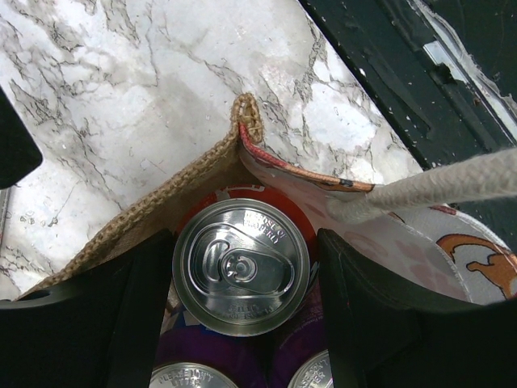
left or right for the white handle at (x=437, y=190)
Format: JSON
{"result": "right"}

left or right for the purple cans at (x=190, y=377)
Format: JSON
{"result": "left"}

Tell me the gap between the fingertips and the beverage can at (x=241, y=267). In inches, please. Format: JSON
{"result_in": 1.1}

